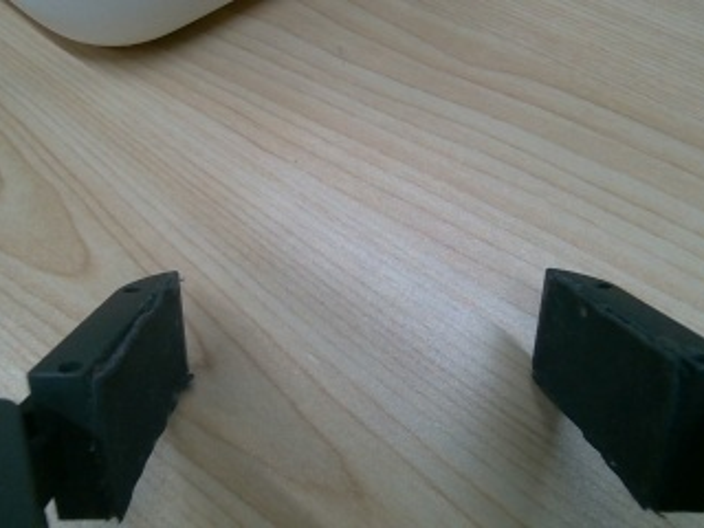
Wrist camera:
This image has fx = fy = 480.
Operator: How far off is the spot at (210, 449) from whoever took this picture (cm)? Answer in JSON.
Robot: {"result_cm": 9.6}
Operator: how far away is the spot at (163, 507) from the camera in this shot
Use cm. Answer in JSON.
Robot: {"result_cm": 9.0}
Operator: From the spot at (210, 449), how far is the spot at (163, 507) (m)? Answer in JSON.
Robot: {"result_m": 0.013}
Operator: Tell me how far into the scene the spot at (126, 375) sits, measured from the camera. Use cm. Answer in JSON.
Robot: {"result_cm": 6.4}
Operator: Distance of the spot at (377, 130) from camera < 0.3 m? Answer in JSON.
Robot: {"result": true}
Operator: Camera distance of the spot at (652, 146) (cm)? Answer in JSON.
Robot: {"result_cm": 14.4}
